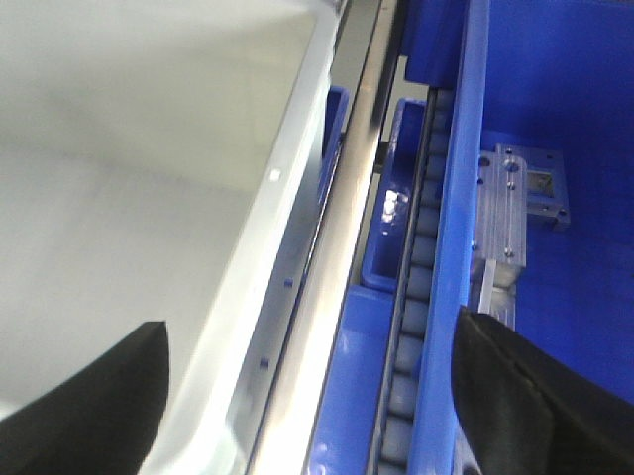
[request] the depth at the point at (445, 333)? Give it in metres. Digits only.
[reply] 0.258
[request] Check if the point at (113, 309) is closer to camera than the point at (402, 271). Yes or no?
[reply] Yes
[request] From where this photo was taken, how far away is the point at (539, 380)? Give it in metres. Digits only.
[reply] 0.095
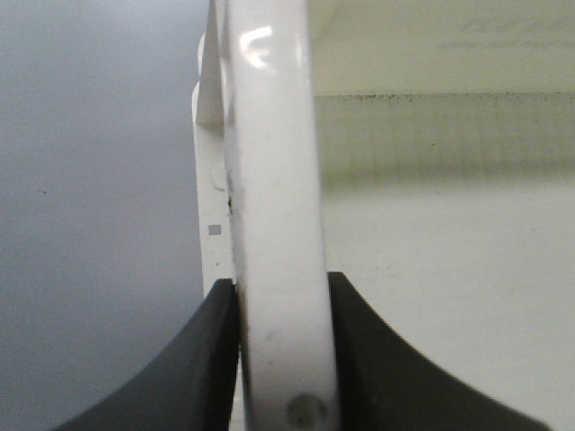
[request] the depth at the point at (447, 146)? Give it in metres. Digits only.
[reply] 0.348
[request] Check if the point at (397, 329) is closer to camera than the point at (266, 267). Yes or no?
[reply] No
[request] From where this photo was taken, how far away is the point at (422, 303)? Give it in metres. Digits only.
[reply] 0.317
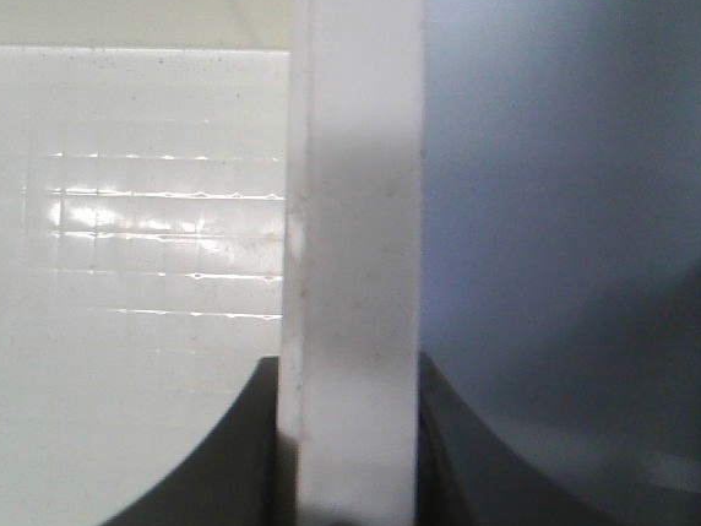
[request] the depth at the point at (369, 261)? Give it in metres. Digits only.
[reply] 0.085
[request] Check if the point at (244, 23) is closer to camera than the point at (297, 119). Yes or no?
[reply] No
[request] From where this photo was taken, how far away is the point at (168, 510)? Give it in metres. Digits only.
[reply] 0.070
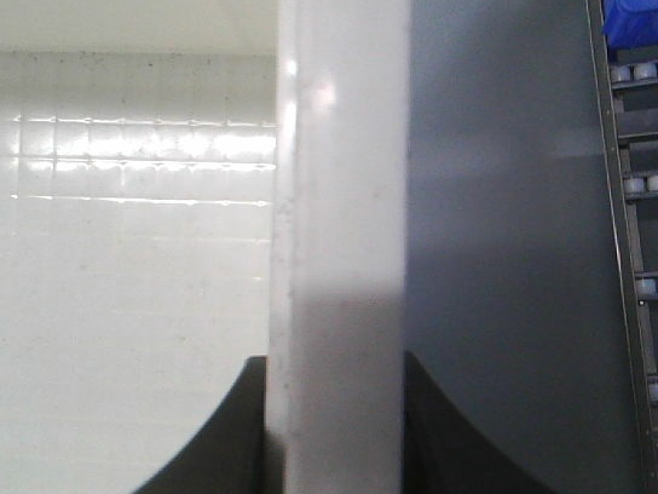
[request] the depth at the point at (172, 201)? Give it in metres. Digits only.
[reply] 0.285
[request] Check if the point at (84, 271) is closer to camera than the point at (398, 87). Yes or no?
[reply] No
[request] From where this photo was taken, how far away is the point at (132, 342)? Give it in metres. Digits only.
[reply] 0.286
